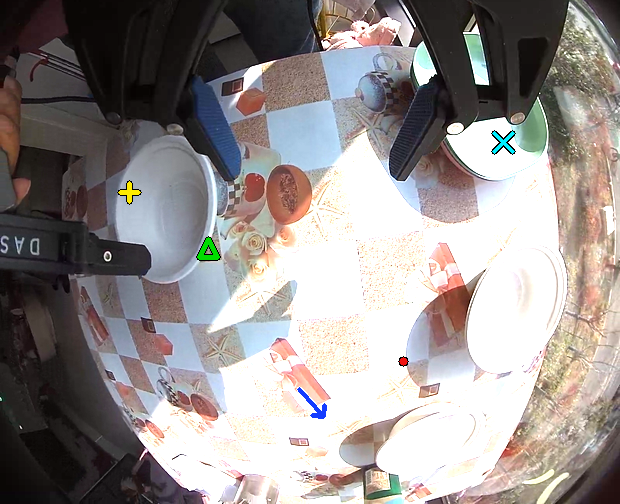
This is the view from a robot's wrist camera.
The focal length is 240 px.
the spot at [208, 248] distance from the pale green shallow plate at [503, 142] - 327 mm
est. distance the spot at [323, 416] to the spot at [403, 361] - 119 mm
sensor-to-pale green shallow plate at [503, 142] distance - 174 mm
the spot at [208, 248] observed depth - 230 mm
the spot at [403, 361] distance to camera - 217 mm
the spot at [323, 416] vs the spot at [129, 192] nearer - the spot at [129, 192]
